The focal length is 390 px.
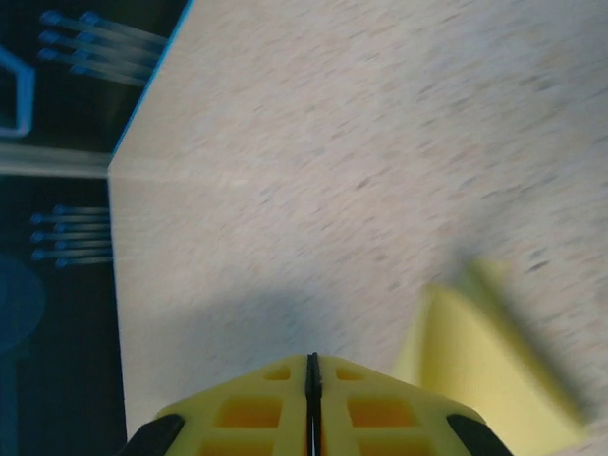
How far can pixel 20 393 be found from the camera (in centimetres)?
69.8

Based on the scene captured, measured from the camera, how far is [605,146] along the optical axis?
0.130 meters

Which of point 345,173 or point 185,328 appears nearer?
point 345,173

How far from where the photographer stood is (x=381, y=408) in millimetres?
67

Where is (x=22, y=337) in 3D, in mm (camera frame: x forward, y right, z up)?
(718, -529, -206)

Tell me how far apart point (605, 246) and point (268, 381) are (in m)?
0.127

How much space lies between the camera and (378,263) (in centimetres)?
21.5

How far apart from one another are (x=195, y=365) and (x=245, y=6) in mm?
371

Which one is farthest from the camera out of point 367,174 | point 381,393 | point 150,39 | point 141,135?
point 141,135

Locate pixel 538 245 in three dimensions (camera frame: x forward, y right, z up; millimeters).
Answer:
(148, 92, -7)

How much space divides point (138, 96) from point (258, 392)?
2.223 feet

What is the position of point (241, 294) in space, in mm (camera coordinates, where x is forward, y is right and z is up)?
(346, -56, -60)

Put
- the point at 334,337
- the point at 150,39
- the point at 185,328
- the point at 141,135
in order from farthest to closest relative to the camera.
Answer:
the point at 141,135 > the point at 150,39 > the point at 185,328 > the point at 334,337

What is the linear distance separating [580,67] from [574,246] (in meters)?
0.064

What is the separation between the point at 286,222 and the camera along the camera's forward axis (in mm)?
286

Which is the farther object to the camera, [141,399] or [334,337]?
[141,399]

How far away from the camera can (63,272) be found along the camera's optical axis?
77.8 centimetres

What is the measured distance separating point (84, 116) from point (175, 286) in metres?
0.402

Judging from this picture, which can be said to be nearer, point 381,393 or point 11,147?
point 381,393

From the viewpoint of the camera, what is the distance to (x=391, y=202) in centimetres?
20.6

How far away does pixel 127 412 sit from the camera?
733mm

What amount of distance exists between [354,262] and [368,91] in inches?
3.90

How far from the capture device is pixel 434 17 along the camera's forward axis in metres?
0.183
